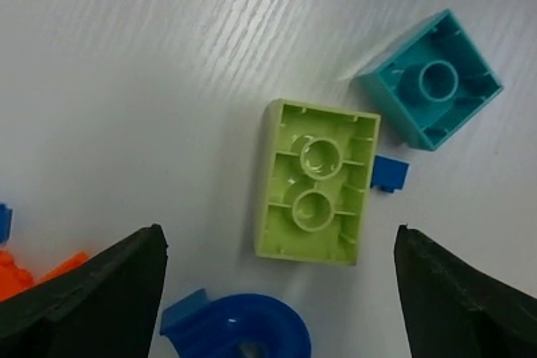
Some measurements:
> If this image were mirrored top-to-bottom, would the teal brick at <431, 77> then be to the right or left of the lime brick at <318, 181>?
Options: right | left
right
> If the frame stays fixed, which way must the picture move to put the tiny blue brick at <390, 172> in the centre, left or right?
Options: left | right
left
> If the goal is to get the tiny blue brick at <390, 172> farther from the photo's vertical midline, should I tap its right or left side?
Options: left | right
left
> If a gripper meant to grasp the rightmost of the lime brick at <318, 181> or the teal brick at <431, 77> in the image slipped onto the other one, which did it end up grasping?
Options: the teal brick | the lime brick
the lime brick
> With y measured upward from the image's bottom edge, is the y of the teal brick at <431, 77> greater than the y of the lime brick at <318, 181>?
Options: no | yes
yes
